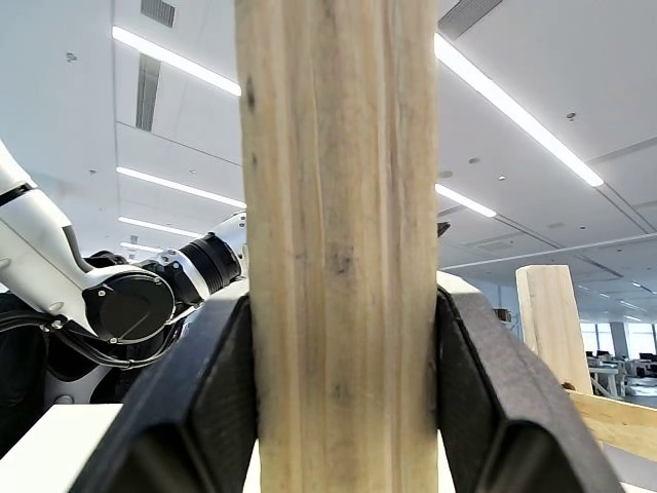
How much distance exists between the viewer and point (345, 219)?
0.228ft

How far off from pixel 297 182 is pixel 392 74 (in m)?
0.03

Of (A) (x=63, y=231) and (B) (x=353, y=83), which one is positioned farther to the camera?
(A) (x=63, y=231)

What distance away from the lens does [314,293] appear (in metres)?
0.07

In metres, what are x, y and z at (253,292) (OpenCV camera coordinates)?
(-0.021, 0.007, 0.072)

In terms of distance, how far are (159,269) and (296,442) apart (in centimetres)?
29.4

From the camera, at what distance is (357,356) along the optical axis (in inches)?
2.80

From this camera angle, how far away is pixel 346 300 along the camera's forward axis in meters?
0.07

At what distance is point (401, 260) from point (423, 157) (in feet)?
0.08

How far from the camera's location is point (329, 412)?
7.3 centimetres

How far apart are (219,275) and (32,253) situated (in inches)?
5.99

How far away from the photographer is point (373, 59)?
0.230ft

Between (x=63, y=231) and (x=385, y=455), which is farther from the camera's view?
(x=63, y=231)

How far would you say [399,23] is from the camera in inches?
2.78

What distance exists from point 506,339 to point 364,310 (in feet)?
0.09

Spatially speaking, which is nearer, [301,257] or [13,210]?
[301,257]

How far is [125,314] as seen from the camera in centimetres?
28.5

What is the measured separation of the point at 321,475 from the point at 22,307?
0.35 metres

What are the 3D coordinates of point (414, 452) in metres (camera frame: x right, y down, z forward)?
(0.017, 0.045, 0.074)

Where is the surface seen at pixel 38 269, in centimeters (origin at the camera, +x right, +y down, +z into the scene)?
(-26.2, 0.7, 26.7)

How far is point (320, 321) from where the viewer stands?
0.07 metres
